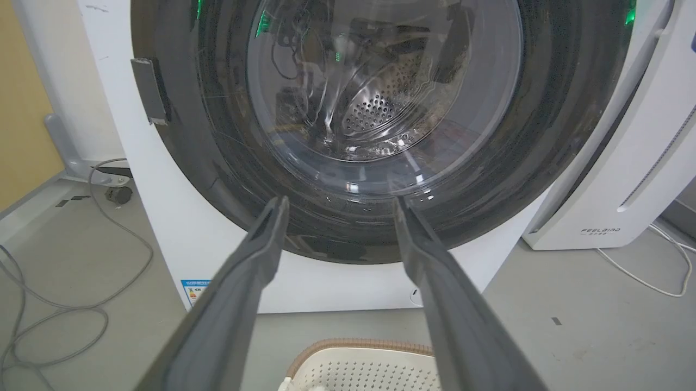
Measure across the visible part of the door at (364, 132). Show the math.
Actual size ≈ 48.9 cm
Endpoints: (159, 132), (592, 132)
Apparent size = 592 − 159 = 433 px
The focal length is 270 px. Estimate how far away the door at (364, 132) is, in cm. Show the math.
Distance = focal length × actual size ÷ apparent size = 270 × 48.9 ÷ 433 = 30.5 cm
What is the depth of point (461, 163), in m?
0.364
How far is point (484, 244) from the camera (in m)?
0.476
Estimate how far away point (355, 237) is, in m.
0.380
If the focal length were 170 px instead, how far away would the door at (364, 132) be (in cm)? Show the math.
Distance = focal length × actual size ÷ apparent size = 170 × 48.9 ÷ 433 = 19.2 cm
